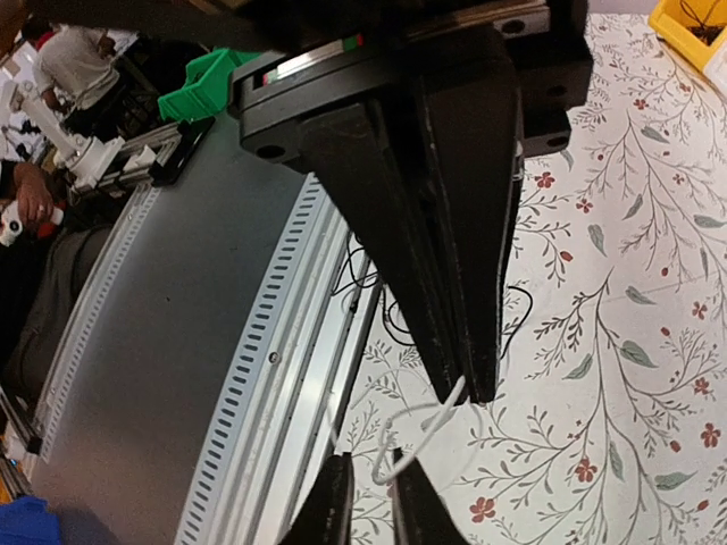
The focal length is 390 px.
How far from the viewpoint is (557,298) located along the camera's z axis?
26.9 cm

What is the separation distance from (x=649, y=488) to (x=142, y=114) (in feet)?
11.657

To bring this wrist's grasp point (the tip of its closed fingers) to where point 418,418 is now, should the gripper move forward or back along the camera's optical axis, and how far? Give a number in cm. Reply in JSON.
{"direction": "forward", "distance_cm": 17.4}

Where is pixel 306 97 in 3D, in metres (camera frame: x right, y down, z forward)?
(-0.014, -0.041, 0.086)

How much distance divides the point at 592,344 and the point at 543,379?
4.4cm

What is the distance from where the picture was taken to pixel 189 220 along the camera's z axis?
0.514 m

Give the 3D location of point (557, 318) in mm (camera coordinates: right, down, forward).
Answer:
(143, 36, 262)

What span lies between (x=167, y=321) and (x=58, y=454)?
0.304 meters

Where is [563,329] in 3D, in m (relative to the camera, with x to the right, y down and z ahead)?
(0.146, 0.044, 0.256)

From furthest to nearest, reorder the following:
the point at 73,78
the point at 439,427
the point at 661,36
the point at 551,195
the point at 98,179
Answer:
1. the point at 73,78
2. the point at 98,179
3. the point at 661,36
4. the point at 551,195
5. the point at 439,427

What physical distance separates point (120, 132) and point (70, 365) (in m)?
2.701

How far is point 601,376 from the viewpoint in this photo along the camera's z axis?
8.98 inches

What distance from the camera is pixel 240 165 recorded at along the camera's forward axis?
0.530 metres

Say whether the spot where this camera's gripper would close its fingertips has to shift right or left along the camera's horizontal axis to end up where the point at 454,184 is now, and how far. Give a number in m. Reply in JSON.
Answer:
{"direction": "right", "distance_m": 0.018}

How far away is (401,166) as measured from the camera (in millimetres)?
85

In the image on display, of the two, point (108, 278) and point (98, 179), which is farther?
point (98, 179)

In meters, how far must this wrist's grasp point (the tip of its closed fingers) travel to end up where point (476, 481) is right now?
0.180

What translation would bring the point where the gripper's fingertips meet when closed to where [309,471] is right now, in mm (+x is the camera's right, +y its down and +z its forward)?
(-45, 108, 183)

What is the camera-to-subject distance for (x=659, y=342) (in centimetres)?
21.9

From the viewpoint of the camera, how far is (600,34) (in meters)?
0.391

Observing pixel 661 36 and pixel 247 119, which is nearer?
pixel 247 119

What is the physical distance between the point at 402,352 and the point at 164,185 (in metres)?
0.536

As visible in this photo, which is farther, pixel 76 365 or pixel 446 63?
pixel 76 365

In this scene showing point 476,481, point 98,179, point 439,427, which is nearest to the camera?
point 476,481

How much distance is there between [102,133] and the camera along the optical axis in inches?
87.92

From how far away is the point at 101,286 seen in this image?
547mm

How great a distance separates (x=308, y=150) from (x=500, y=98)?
0.044m
